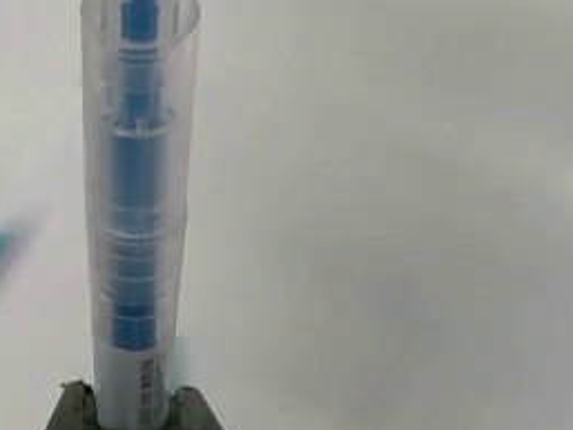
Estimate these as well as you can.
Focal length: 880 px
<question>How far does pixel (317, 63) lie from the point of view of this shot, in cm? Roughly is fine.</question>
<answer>33 cm.</answer>
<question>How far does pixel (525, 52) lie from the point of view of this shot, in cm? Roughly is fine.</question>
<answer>30 cm.</answer>
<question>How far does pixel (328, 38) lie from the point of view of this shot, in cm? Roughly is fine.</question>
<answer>32 cm.</answer>
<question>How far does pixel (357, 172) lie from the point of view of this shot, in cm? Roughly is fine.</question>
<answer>32 cm.</answer>
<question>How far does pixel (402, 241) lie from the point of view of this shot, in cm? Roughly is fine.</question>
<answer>31 cm.</answer>
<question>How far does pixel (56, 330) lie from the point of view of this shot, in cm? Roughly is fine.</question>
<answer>37 cm.</answer>
